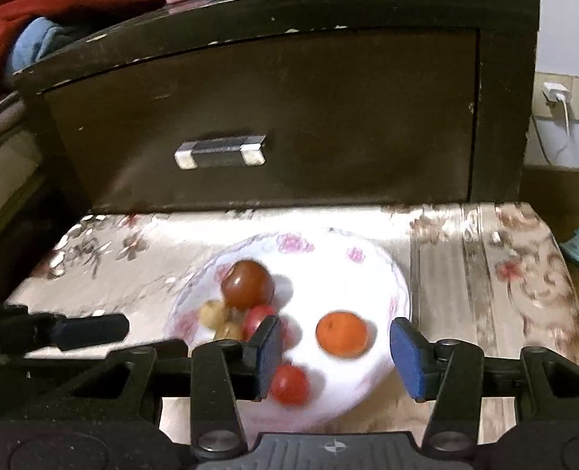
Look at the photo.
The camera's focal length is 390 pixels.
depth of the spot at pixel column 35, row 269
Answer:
41.4 centimeters.
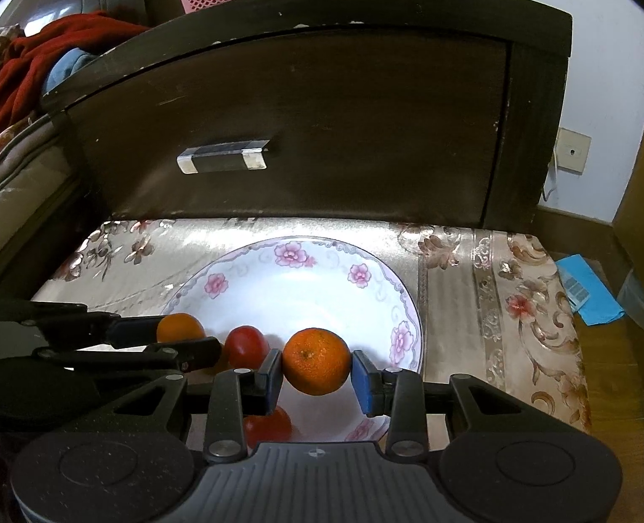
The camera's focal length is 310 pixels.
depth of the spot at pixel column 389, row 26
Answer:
15.7 centimeters.
